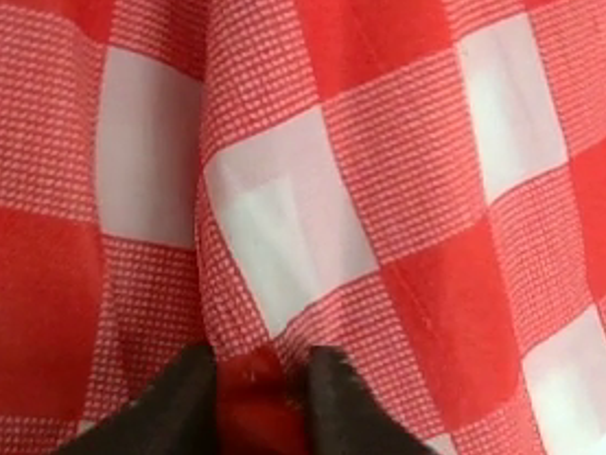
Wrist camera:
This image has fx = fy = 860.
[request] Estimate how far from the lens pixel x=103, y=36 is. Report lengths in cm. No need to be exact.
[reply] Maybe 16 cm.
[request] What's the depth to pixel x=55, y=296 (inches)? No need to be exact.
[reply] The camera is 6 in from pixel x=55, y=296.
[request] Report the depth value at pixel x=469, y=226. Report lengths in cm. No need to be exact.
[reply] The depth is 18 cm.
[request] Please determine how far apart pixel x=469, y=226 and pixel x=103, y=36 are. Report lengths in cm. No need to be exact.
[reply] Estimated: 8 cm.
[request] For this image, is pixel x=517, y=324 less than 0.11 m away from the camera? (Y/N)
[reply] N
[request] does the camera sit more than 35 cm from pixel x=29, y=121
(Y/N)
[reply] N
